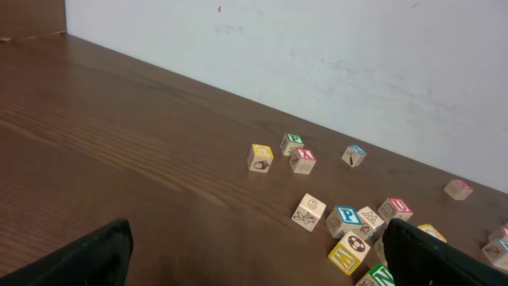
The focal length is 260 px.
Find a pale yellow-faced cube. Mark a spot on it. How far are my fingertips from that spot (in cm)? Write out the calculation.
Where the fingertips would meet: at (253, 234), depth ~ 9.5 cm
Pale yellow-faced cube: at (259, 158), depth ~ 38.5 cm
Ahead = object depth - fingertip depth = 38.5 - 9.5 = 29.0 cm
Right of the fingertips ~ 0.7 cm
Down from the fingertips ~ -1.1 cm
Distance = sqrt(ahead**2 + right**2 + down**2) = sqrt(29.0**2 + 0.7**2 + (-1.1)**2) = 29.0 cm
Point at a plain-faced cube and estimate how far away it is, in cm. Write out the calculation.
Location: (311, 207)
Edges: (301, 225), (317, 199)
Size in the image = sqrt((317 - 301)**2 + (225 - 199)**2) = 31 px
True size ~ 3.8 cm
Distance = focal length * true size / size in the image = 260 * 3.8 / 31 = 31.9 cm
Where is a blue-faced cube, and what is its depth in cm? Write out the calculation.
Location: (343, 219)
Edges: (328, 227), (357, 213)
Size in the image = sqrt((357 - 328)**2 + (227 - 213)**2) = 32 px
True size ~ 4.1 cm
Distance = focal length * true size / size in the image = 260 * 4.1 / 32 = 33.3 cm
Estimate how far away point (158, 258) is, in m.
0.242
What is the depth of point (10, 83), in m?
0.390
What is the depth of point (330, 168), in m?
0.474
